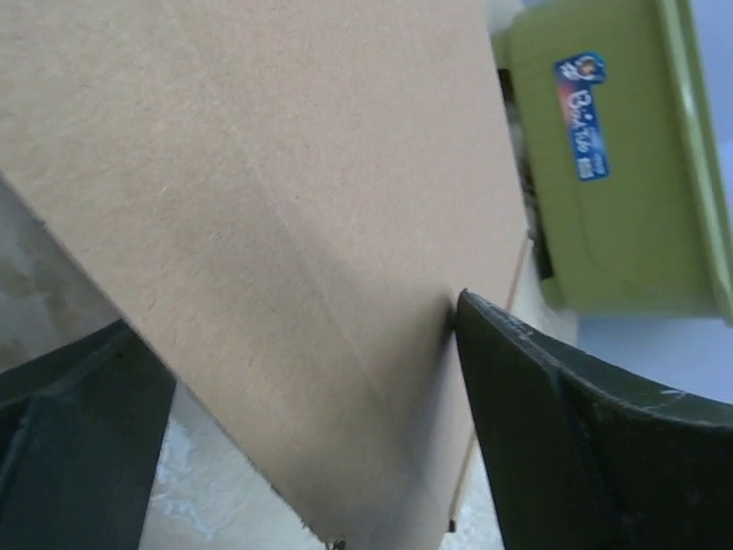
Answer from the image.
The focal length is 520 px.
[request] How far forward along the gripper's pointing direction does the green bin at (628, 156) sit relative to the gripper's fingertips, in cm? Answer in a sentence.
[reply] Counting only the direction the gripper points, the green bin at (628, 156) is ahead of the jaw tips by 28.4cm.
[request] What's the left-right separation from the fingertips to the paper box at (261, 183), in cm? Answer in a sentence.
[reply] The TCP must translate sideways to align with the paper box at (261, 183), by 0.9cm to the left.
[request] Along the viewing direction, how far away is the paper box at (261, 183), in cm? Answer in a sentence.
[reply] From the lens, the paper box at (261, 183) is about 8.8cm away.
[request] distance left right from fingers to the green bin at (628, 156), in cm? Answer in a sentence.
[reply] The lateral offset of the green bin at (628, 156) from the gripper fingertips is 28.4cm to the right.
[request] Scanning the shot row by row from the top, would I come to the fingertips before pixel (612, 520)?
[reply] Yes.
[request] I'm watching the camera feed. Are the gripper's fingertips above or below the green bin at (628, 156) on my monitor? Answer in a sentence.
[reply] The gripper's fingertips appear below the green bin at (628, 156) in the picture.
